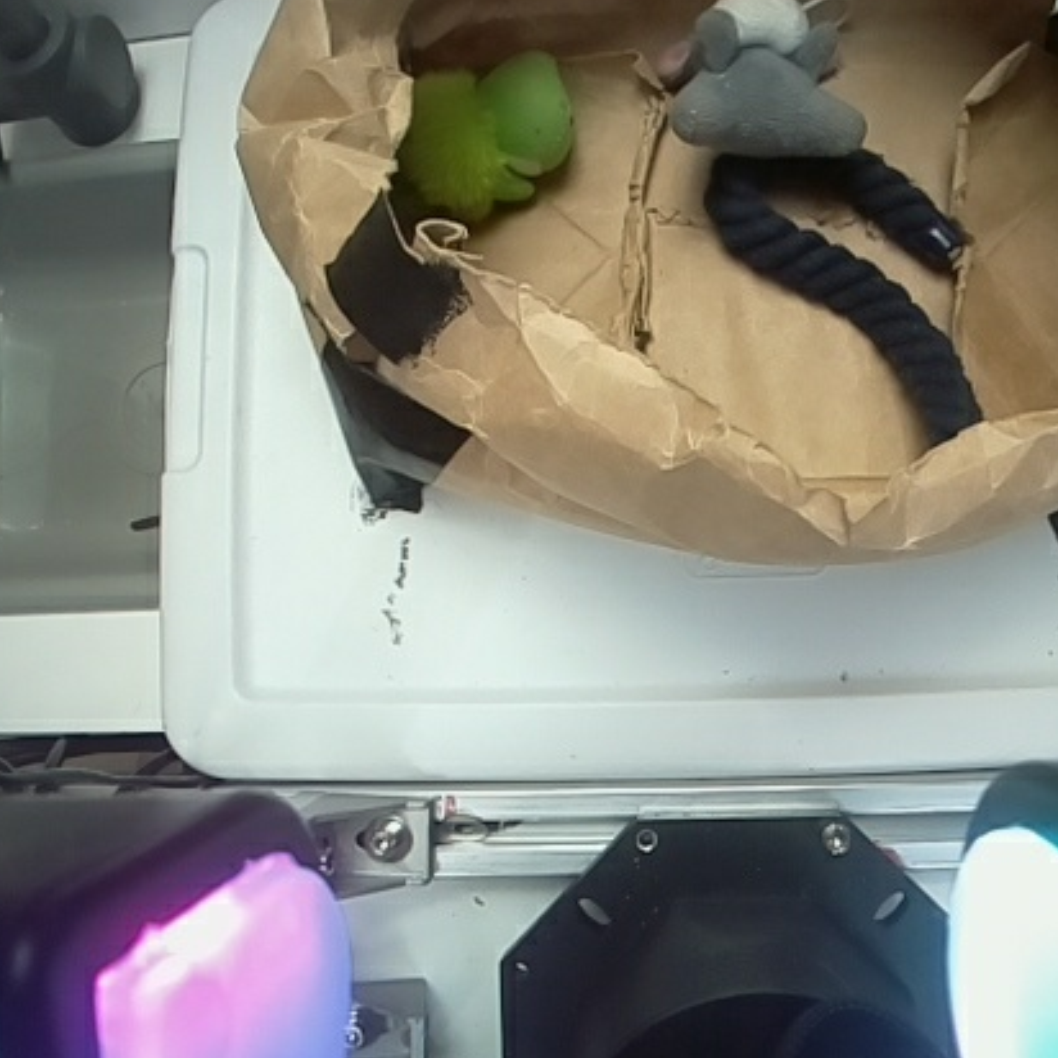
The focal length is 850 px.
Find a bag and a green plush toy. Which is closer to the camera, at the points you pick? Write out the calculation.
Bag: at (571, 360), depth ~ 17.9 cm
Green plush toy: at (486, 137), depth ~ 27.4 cm
Depths: 17.9 < 27.4
Answer: bag
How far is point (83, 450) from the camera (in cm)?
32.2
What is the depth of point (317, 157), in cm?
19.1
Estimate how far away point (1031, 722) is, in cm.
28.3
